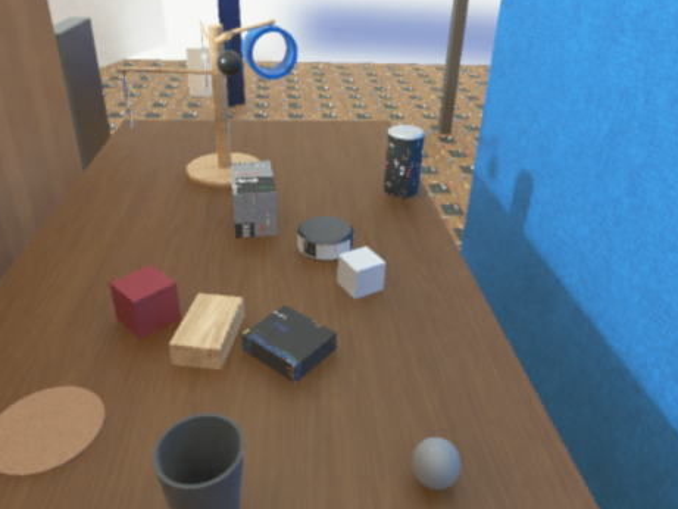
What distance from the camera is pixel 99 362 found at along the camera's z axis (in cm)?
62.8

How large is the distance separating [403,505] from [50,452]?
0.324 metres

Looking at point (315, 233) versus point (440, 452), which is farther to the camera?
point (315, 233)

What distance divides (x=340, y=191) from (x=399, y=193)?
11.0 cm

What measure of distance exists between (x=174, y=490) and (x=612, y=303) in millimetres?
737

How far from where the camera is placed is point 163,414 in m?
0.570

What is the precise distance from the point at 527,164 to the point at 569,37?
0.921ft

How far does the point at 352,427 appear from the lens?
561 mm

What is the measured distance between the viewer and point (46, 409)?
566mm

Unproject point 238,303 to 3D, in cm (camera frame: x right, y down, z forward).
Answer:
(-12.1, 5.9, 67.5)

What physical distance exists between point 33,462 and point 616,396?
0.806 m

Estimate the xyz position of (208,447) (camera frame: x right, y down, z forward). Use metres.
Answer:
(-0.106, 0.156, 0.460)

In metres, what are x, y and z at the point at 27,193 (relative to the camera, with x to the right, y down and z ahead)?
(-0.612, -0.121, 1.088)

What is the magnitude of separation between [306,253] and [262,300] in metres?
0.118

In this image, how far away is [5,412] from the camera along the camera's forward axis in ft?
1.842

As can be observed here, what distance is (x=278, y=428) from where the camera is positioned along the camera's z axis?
55.8cm

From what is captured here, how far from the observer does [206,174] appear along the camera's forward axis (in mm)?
1031

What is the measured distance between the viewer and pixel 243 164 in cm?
92.2

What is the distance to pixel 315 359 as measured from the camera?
62.5 centimetres
